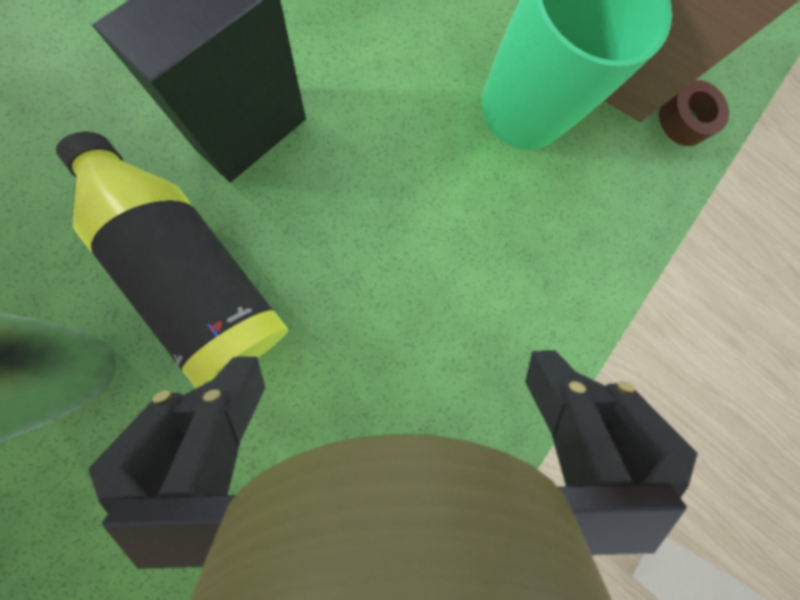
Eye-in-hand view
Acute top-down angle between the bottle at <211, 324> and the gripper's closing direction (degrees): 53
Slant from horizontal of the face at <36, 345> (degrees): 88
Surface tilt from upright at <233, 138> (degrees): 0
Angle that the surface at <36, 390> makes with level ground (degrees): 88
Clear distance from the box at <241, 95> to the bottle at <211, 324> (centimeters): 3
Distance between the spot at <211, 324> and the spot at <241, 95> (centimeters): 14
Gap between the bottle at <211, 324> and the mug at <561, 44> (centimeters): 23
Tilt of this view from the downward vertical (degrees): 10
